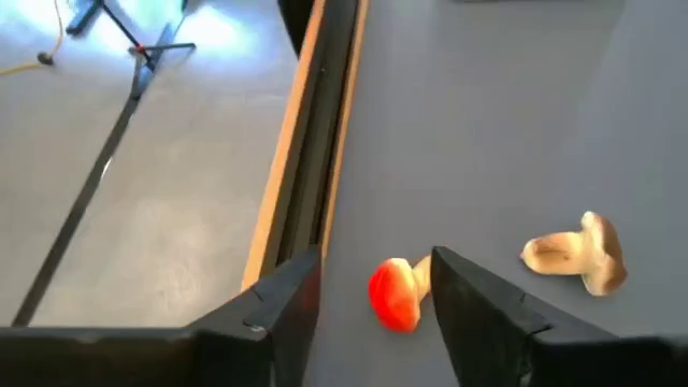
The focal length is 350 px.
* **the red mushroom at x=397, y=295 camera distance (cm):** 13.3
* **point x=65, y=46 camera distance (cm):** 191.8
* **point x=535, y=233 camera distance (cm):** 15.0
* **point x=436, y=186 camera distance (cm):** 17.0
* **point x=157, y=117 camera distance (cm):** 149.1
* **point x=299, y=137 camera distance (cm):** 17.9
